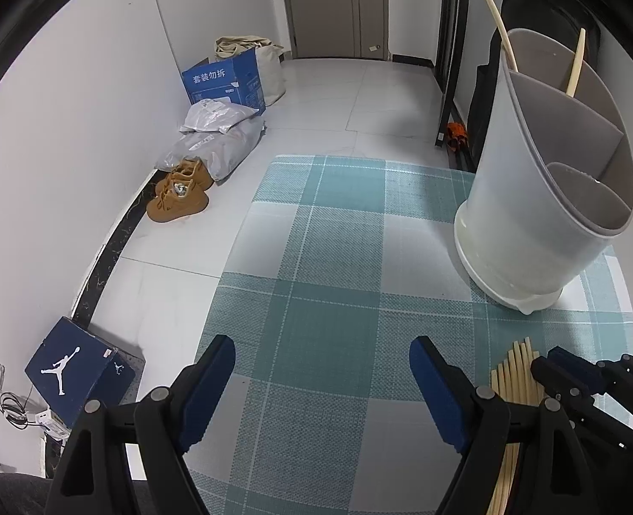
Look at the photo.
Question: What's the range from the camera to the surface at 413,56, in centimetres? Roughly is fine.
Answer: That's 165 cm.

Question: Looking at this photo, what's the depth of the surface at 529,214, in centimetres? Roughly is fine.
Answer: That's 10 cm.

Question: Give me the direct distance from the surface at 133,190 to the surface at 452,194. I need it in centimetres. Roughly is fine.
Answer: About 106 cm, straight-line.

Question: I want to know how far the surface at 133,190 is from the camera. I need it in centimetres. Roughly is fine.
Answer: About 82 cm from the camera.

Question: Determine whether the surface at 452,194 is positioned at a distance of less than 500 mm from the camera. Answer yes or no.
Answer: yes

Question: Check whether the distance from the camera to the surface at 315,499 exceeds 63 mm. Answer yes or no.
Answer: yes

